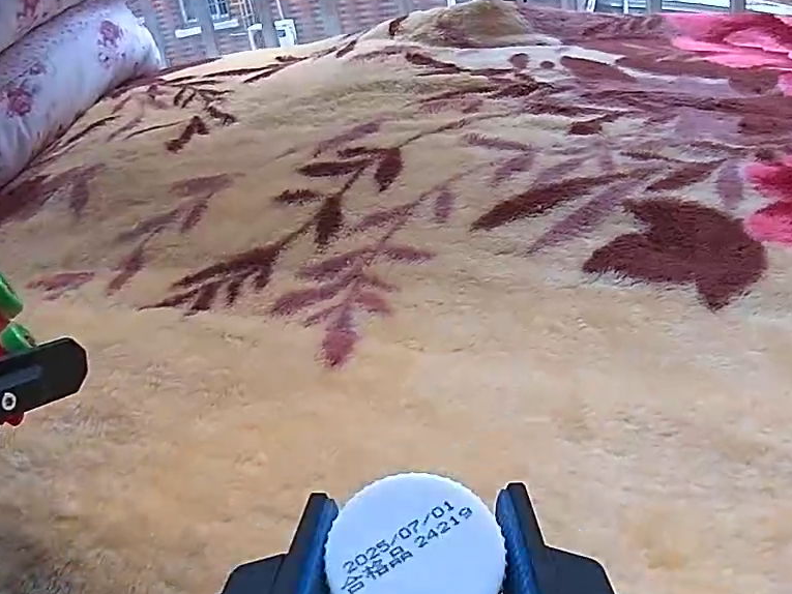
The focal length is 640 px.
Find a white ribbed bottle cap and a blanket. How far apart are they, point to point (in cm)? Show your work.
White ribbed bottle cap: pixel (415, 550), depth ≈ 10.1 cm
Blanket: pixel (784, 330), depth ≈ 27.0 cm
Offset in the image plane ≈ 18.1 cm
Depth offset = 27.0 - 10.1 = 16.9 cm
Total distance = √(offset in the image plane² + depth offset²) = √(18.1² + 16.9²) = 24.8 cm
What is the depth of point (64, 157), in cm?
52.5
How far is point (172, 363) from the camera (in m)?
0.28
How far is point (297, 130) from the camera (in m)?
0.48
